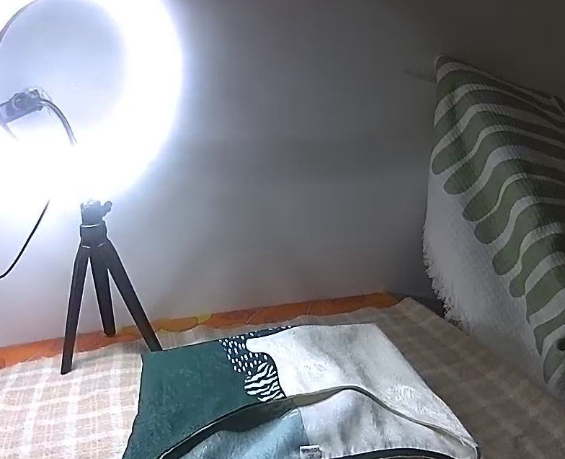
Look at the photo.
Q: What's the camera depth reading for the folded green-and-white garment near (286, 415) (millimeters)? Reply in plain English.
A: Looks like 318 millimeters.
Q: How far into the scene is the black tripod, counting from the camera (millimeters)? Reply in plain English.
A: Roughly 512 millimeters.
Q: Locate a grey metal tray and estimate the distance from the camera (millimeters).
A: No grey metal tray in view, so I can't say.
